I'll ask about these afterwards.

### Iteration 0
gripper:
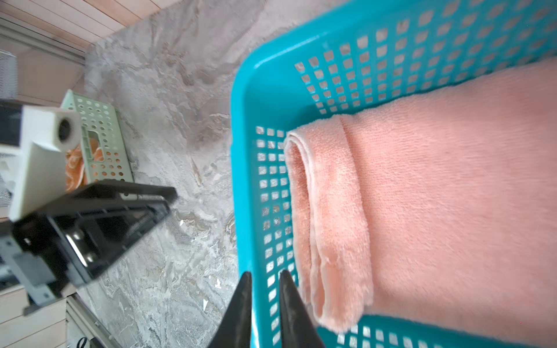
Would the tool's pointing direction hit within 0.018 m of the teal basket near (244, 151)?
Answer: No.

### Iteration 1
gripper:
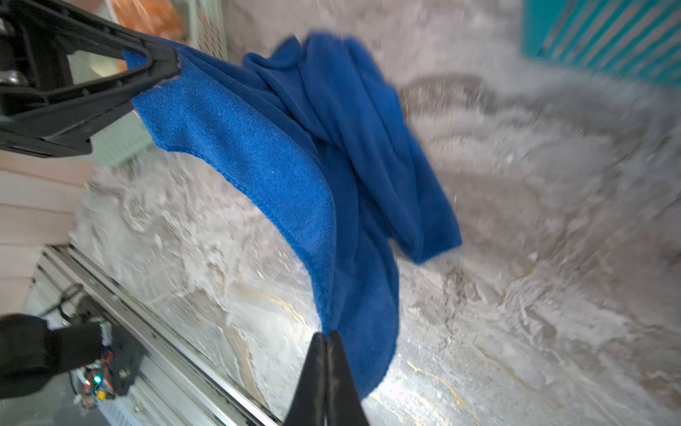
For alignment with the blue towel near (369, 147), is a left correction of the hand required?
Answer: No.
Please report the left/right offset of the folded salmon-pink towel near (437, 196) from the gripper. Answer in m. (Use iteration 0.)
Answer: right 0.146
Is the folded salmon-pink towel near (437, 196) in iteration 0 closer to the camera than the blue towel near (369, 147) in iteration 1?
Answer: Yes.
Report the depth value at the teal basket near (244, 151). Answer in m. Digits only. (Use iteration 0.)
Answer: 0.149
